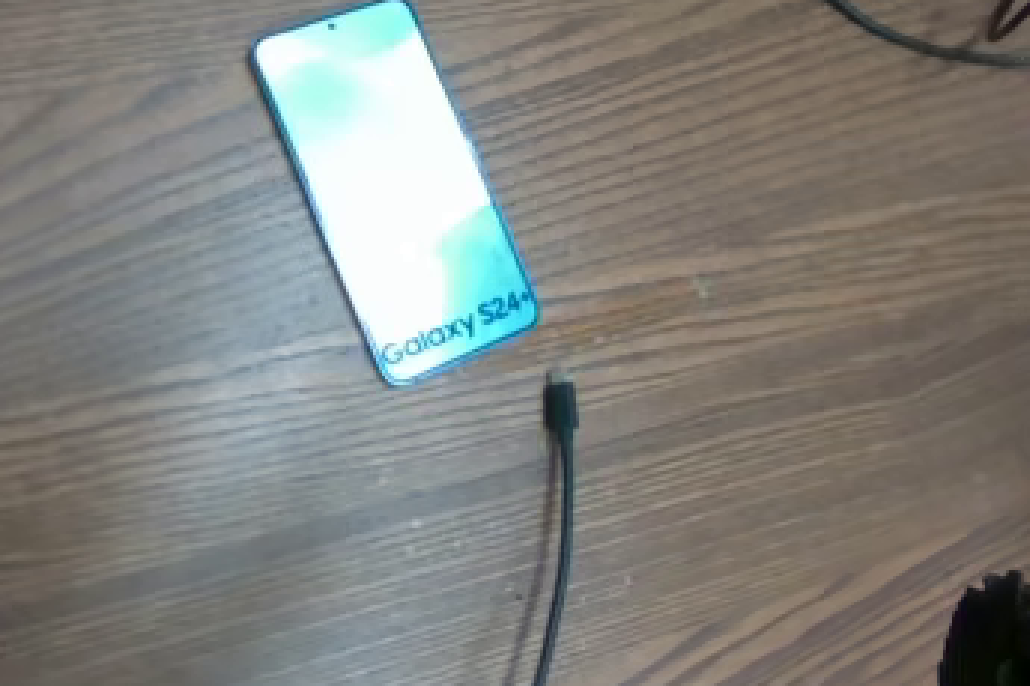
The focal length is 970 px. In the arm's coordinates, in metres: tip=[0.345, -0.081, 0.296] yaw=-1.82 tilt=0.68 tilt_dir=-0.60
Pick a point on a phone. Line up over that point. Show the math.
Phone: at (419, 240)
Going straight down, the gripper lands at: (233, 500)
Error right in the image ~ 0.072 m
Error up in the image ~ 0.108 m
Image right, in the arm's axes = (cos(yaw), sin(yaw)) = (cos(-1.82), sin(-1.82)) = (-0.247, -0.969)
Image up, in the arm's axes = (-sin(yaw), cos(yaw)) = (0.969, -0.247)
Move = error right * image right + error up * image up = 0.072 * (-0.247, -0.969) + 0.108 * (0.969, -0.247) = (0.087, -0.096) m
New position = tip + move = (0.345, -0.081) + (0.087, -0.096) = (0.432, -0.177) m
Length of the move = sqrt(0.087**2 + (-0.096)**2) = 0.130 m
Lined up already (within 0.02 m)? 0.130 >= 0.02, so no
